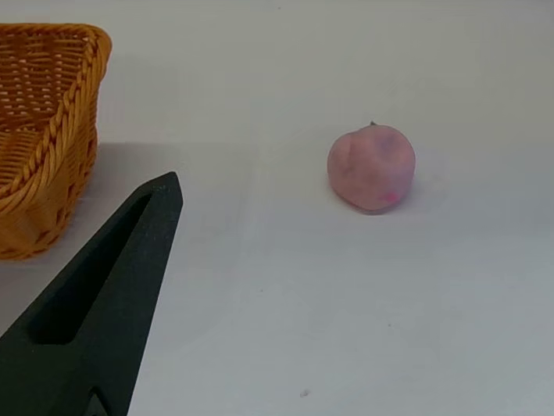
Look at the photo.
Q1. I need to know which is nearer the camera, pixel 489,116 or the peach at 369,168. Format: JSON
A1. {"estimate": "peach at 369,168"}

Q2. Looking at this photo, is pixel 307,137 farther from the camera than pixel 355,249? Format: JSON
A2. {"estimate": true}

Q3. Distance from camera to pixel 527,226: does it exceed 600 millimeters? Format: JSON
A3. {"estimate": false}

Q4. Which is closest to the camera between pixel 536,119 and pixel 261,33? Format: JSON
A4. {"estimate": "pixel 536,119"}

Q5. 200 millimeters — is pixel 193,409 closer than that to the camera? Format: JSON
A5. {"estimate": false}

